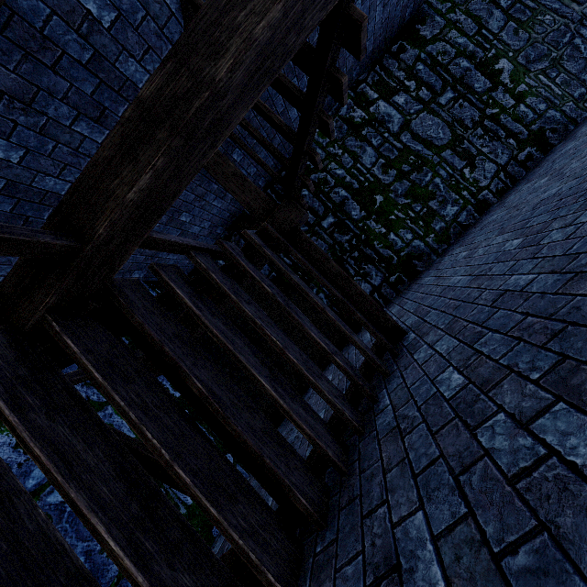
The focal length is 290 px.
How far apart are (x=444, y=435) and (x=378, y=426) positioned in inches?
29.5

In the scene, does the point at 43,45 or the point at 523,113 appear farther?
the point at 523,113

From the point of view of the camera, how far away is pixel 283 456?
6.54 feet

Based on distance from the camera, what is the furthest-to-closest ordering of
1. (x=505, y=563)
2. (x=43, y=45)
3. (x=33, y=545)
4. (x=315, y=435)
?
(x=43, y=45) → (x=315, y=435) → (x=33, y=545) → (x=505, y=563)

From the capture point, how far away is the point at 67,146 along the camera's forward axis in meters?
3.05

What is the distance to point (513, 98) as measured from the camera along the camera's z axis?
5949 millimetres

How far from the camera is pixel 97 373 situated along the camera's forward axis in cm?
166

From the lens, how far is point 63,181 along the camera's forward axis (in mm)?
3299

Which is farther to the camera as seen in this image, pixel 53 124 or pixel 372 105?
pixel 372 105

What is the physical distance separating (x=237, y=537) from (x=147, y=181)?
1.91 metres

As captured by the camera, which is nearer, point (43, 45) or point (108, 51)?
point (43, 45)

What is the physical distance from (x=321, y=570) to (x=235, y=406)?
3.24 feet

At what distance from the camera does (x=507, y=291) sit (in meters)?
2.39

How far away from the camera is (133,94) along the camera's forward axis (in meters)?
3.16

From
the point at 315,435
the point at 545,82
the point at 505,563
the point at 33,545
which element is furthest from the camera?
the point at 545,82

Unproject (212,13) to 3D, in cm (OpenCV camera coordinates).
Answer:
(-38, -133, 139)

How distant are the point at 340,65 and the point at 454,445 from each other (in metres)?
6.60

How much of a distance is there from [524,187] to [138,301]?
616 cm

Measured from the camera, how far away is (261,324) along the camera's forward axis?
2539mm

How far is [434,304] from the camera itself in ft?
12.3

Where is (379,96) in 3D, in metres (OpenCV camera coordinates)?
(1.88, -4.32, 6.45)

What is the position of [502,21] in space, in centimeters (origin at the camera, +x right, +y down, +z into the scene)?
(421, -549, 592)

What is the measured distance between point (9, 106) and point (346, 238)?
5.58 metres
